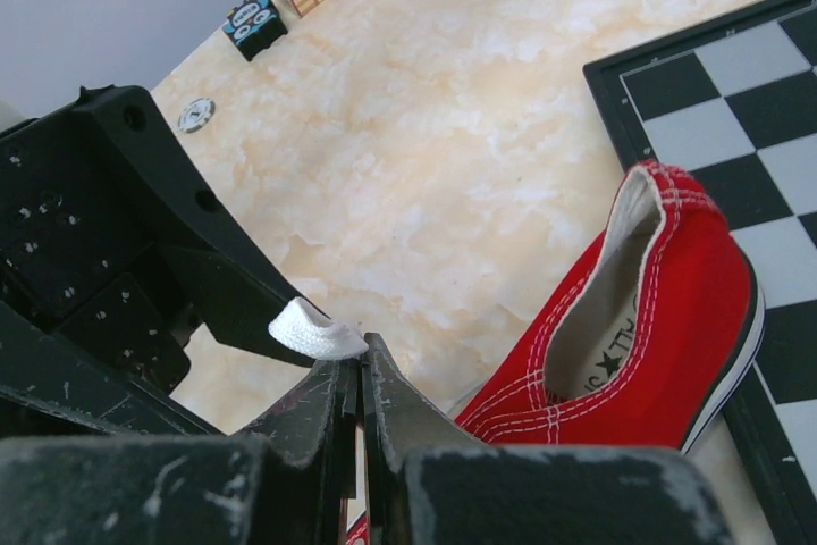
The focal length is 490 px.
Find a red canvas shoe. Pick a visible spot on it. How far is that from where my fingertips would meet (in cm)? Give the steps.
Where the fingertips would meet: at (359, 343), depth ≈ 14.9 cm
Red canvas shoe: at (621, 371), depth ≈ 15.4 cm
Ahead = object depth - fingertip depth = 15.4 - 14.9 = 0.5 cm
Right of the fingertips ≈ 8.2 cm
Down from the fingertips ≈ 1.0 cm
Straight-line distance = sqrt(ahead^2 + right^2 + down^2) = sqrt(0.5^2 + 8.2^2 + 1.0^2) = 8.3 cm
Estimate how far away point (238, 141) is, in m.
0.412
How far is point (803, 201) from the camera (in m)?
0.198
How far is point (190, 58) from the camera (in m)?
0.515
